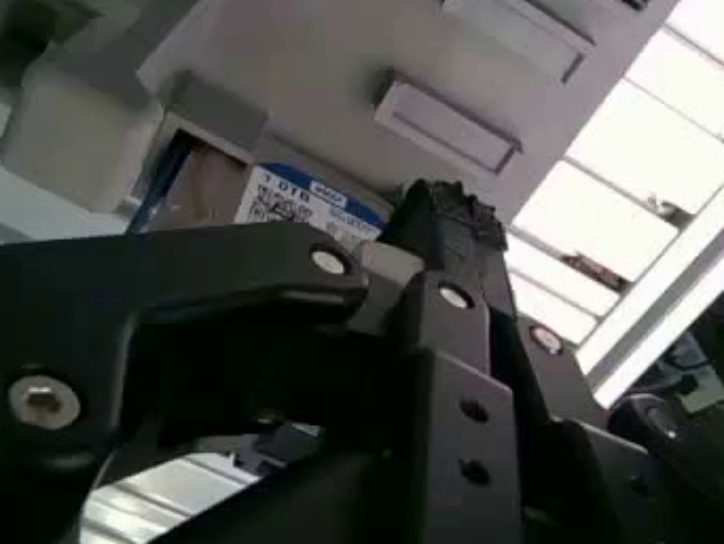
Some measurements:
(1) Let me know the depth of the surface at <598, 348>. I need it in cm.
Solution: 39.0 cm
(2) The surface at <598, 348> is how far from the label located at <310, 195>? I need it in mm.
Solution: 165 mm
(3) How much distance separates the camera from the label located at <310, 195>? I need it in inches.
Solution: 12.2 in
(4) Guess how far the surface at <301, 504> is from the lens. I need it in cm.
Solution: 8.1 cm
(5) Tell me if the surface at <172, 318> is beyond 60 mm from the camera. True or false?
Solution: true
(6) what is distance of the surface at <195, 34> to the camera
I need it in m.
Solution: 0.306 m
